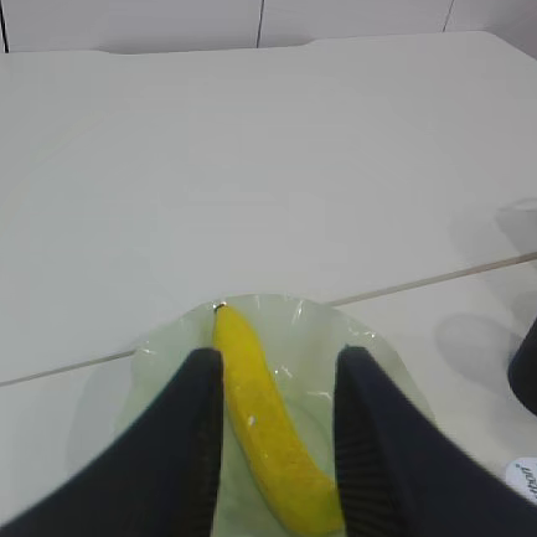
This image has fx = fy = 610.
[INFO] the banana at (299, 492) distance (gripper tips): 296 millimeters.
[INFO] the plate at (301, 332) distance to camera: 502 millimeters.
[INFO] the plate side relative to gripper (left/right): Right.
